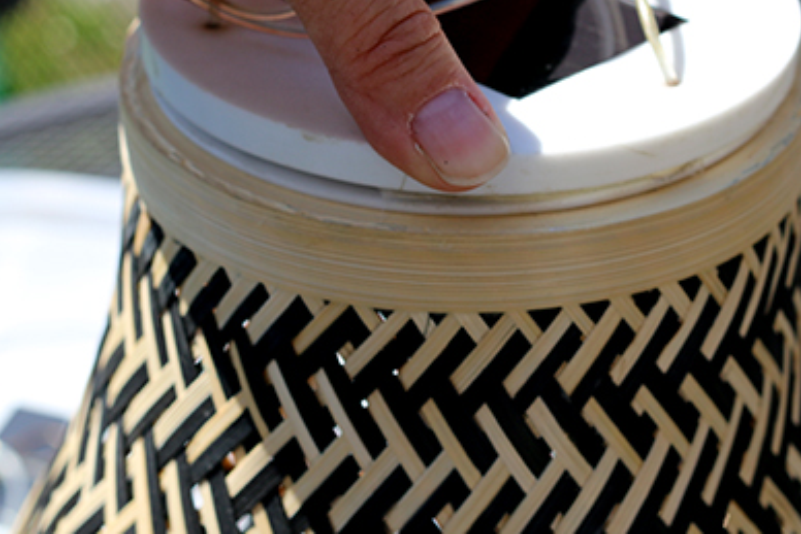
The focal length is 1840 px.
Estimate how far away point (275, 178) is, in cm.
35.3
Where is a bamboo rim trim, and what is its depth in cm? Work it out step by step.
Position in the image: (467, 244)
Edges: (157, 219), (777, 225)
Apparent span = sqrt((777 - 157)^2 + (225 - 219)^2) = 620 px
Real span ≈ 11.9 cm
Depth = focal length * real span / apparent span = 1840 * 11.9 / 620 = 35.3 cm
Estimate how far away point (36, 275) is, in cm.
63.3
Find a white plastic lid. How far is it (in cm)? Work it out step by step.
Position in the image: (543, 122)
Edges: (166, 104), (797, 36)
Apparent span = sqrt((797 - 166)^2 + (104 - 36)^2) = 635 px
Real span ≈ 12.7 cm
Depth = focal length * real span / apparent span = 1840 * 12.7 / 635 = 36.8 cm
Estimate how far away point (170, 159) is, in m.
0.364
